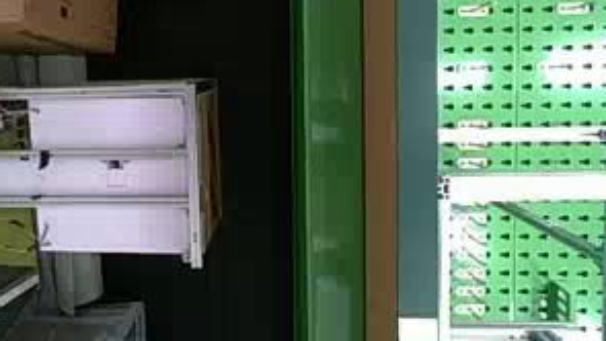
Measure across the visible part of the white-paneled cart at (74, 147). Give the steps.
Real span ≈ 33.0 cm
Edges: (73, 90), (78, 252)
Span in the image = √((78 − 73)² + (252 − 90)²) = 162 px
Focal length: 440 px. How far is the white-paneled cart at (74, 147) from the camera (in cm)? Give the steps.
Distance from the camera = focal length × real span / span in the image = 440 × 33.0 / 162 = 89.6 cm
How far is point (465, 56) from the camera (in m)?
1.160
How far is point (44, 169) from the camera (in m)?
0.884
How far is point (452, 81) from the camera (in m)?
1.165
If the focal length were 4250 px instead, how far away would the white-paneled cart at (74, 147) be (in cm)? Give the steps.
Distance from the camera = focal length × real span / span in the image = 4250 × 33.0 / 162 = 865.7 cm
